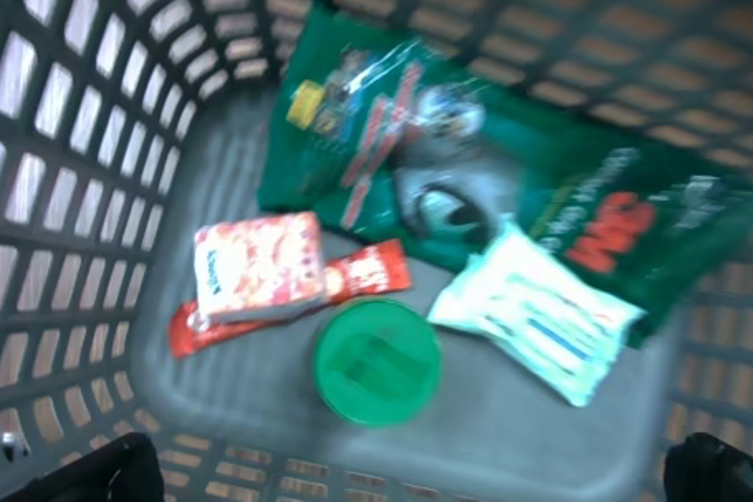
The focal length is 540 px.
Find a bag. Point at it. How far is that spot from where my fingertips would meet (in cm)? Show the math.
Where the fingertips would meet: at (416, 463), depth ≈ 9.5 cm
Bag: at (417, 154), depth ≈ 30.1 cm
Ahead = object depth - fingertip depth = 30.1 - 9.5 = 20.6 cm
Right of the fingertips ≈ -0.1 cm
Down from the fingertips ≈ -10.0 cm
Total distance = √(ahead² + right² + down²) = √(20.6² + (-0.1)² + (-10.0)²) = 22.9 cm
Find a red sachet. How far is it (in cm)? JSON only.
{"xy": [371, 272], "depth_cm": 34.4}
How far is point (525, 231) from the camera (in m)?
0.34
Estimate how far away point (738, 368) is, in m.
0.33
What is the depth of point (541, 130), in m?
0.29
